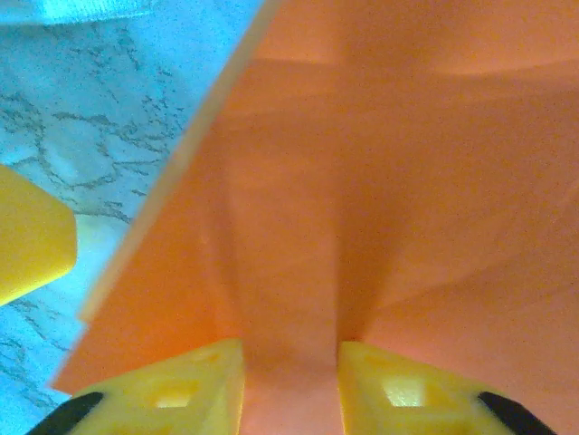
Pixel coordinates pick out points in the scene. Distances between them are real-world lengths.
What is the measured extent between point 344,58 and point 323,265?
47mm

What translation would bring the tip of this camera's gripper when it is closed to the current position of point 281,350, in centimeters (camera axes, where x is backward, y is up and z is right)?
(-0.1, 0.2, -0.3)

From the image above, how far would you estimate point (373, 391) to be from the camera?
0.213 ft

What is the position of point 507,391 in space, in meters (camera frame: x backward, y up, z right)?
(-0.090, -0.044, 0.056)

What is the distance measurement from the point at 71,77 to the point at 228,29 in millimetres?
41

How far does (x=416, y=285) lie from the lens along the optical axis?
0.281 feet

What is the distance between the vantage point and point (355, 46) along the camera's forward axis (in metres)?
0.07

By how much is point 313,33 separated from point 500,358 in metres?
0.09

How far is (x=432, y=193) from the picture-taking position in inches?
3.16

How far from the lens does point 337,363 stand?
0.09m

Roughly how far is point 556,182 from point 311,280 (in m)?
0.06

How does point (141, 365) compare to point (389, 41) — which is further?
point (141, 365)

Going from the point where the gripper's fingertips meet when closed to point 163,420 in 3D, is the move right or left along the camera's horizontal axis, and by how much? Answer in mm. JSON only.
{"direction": "left", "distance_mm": 21}

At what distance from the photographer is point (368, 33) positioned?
0.07 meters

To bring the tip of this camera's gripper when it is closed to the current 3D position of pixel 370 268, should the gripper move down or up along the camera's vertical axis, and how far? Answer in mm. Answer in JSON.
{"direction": "up", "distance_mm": 24}

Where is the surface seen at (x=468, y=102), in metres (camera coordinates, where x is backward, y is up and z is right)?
(-0.075, 0.025, 0.038)

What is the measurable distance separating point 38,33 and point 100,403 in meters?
0.08

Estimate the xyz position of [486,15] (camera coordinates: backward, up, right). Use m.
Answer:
(-0.071, 0.041, 0.040)

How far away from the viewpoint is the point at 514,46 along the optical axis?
7.2cm

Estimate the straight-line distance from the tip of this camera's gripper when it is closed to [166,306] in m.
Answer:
0.04

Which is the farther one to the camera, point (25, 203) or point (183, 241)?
point (183, 241)

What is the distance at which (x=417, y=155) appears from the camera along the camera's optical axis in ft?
0.26

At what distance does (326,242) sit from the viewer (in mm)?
86

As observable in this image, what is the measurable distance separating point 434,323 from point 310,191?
0.147 feet

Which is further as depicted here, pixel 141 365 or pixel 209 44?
pixel 141 365
